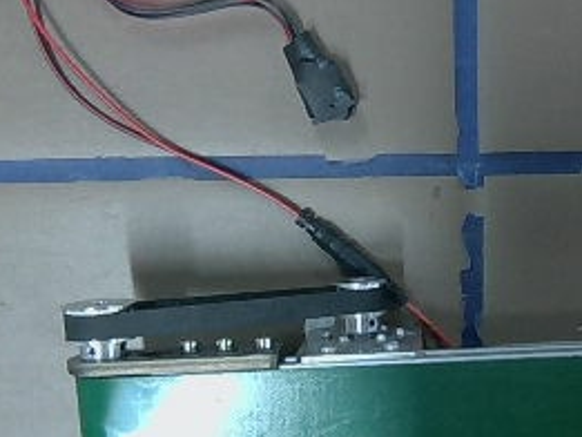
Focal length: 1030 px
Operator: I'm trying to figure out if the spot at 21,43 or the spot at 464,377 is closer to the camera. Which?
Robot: The spot at 464,377
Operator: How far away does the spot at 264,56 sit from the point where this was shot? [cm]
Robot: 45.7 centimeters
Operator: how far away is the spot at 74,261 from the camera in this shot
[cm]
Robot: 47.2 centimeters
